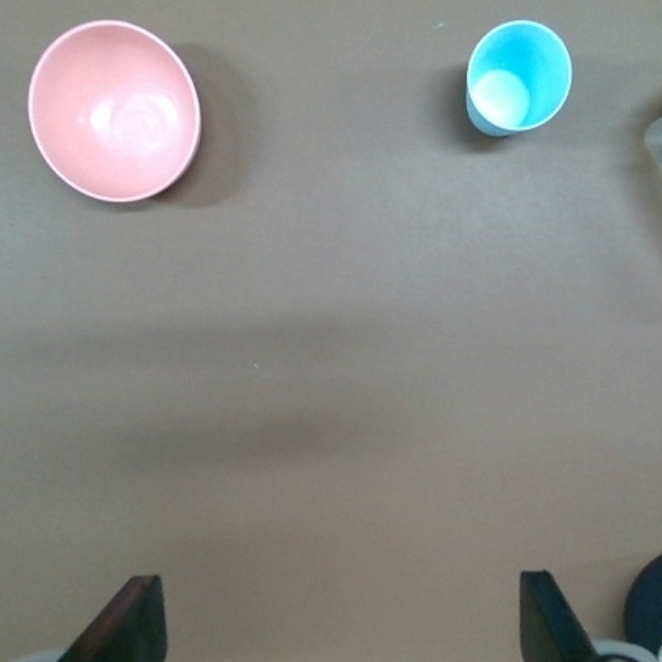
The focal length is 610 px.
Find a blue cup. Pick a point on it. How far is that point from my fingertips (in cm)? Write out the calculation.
Where the fingertips would meet: at (344, 580), depth: about 16.4 cm
Blue cup: at (522, 61), depth: about 48.3 cm
Ahead = object depth - fingertip depth = 48.3 - 16.4 = 31.9 cm
Right of the fingertips: about 12.2 cm
Down from the fingertips: about -30.0 cm
Straight-line distance = sqrt(ahead^2 + right^2 + down^2) = sqrt(31.9^2 + 12.2^2 + (-30.0)^2) = 45.5 cm
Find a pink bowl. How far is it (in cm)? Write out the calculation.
Position in the image: (111, 100)
Edge pixels: (55, 170), (172, 53)
Apparent size = sqrt((172 - 55)^2 + (170 - 53)^2) = 165 px
True size: about 13.2 cm
Distance = focal length * true size / apparent size = 610 * 13.2 / 165 = 48.8 cm
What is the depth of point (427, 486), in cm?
57.9
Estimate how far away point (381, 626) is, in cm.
60.6
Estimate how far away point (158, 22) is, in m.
0.505
